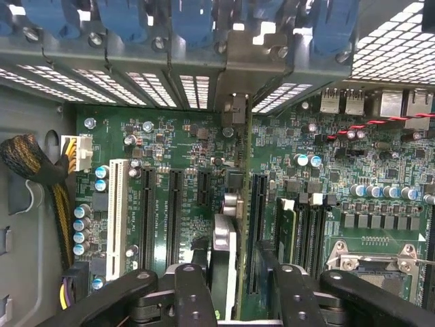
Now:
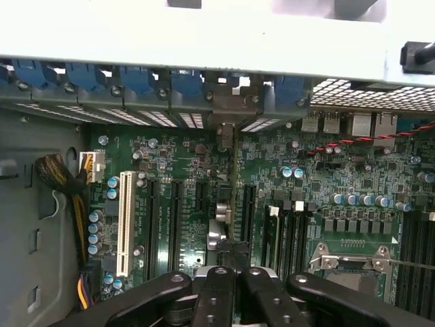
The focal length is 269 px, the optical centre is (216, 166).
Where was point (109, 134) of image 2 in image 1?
[96, 116]
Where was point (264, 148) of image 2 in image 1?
[275, 133]
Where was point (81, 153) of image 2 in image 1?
[63, 137]
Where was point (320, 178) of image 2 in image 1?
[339, 167]
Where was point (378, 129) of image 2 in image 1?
[410, 109]
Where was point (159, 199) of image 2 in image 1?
[155, 192]
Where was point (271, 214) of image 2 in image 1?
[285, 209]
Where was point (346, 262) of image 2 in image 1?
[368, 262]
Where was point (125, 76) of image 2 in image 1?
[106, 11]
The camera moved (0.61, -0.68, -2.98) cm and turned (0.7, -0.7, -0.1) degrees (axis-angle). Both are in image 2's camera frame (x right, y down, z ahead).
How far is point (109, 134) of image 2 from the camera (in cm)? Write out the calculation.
In image 1: (96, 116)
Lens distortion: small
Corrected for the turn = (96, 116) rotated by (-0.7, 0.7, 0.1) degrees = (100, 119)
Disparity in y = 119 - 134 = -15 px
Pixels from centre = 119 - 166 = -47 px
Depth = (focal length × move down - pixels from centre × move ahead) / disparity = (269 × (-0.68) - (-47) × (-2.98)) / (-15) = (-182.92 - 140.06) / (-15) = -322.98 / (-15) = 21.5 cm
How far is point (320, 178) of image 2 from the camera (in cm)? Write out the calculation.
In image 1: (339, 167)
Lens distortion: small
Corrected for the turn = (339, 167) rotated by (-0.7, 0.7, 0.1) degrees = (343, 171)
Disparity in x = 343 - 320 = 23 px
Pixels from centre = 343 - 216 = 127 px
Depth = (focal length × move right - pixels from centre × move ahead) / disparity = (269 × 0.61 - 127 × (-2.98)) / 23 = (164.09 - (-378.46)) / 23 = 542.55 / 23 = 23.6 cm
